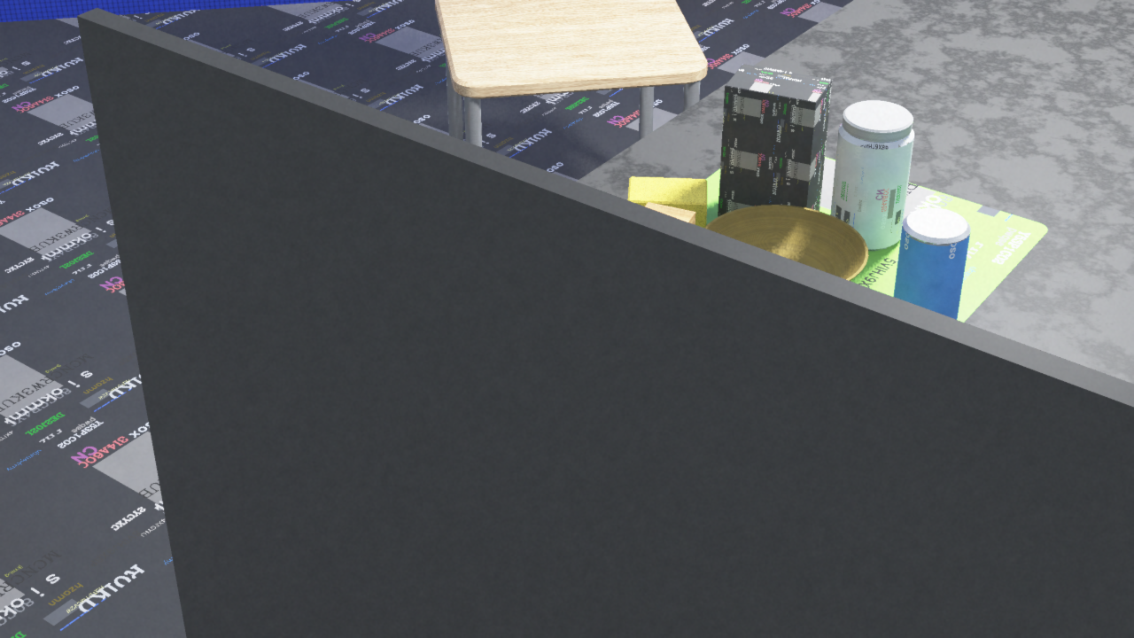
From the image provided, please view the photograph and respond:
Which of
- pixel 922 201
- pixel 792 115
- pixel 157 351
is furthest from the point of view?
pixel 922 201

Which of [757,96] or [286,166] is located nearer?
[286,166]

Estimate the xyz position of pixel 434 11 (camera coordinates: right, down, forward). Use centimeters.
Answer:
(-33.1, -76.8, 420.0)

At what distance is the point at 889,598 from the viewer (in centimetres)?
105.9

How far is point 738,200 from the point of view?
73.82 inches

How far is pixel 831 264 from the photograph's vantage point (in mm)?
1798

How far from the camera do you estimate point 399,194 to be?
117.3cm

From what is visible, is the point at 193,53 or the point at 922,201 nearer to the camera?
the point at 193,53

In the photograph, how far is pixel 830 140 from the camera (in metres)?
2.052

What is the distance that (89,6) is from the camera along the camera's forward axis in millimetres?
4166

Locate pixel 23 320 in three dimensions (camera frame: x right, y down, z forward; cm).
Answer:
(-98.6, 0.2, 304.9)

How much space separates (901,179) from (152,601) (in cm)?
128.3

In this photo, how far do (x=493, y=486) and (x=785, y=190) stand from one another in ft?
2.319

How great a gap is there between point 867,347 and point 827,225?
864mm

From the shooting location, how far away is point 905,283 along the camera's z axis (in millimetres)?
1663

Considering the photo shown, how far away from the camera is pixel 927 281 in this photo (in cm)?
164.6

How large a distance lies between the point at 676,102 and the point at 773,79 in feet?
6.468
